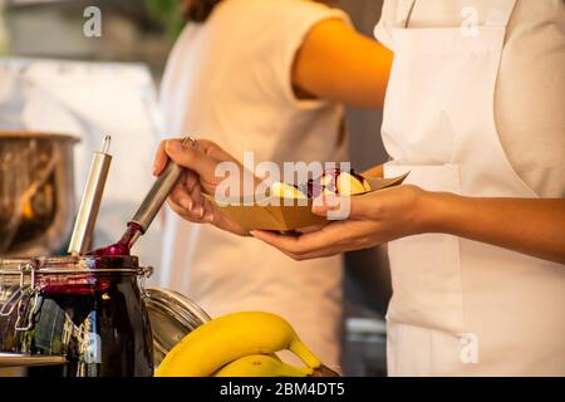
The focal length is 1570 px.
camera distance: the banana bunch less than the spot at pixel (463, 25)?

yes

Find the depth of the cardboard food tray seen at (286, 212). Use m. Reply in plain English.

The camera depth at the cardboard food tray seen at (286, 212) is 1.43 metres.

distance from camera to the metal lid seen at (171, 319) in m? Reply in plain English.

The metal lid seen at (171, 319) is at a depth of 1.53 metres.

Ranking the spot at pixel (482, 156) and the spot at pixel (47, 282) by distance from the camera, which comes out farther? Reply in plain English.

Between the spot at pixel (47, 282) and the spot at pixel (482, 156), the one that lies farther from the camera is the spot at pixel (482, 156).

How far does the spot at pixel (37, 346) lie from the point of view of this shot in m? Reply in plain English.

The distance from the camera to the spot at pixel (37, 346) is 1.39 metres.

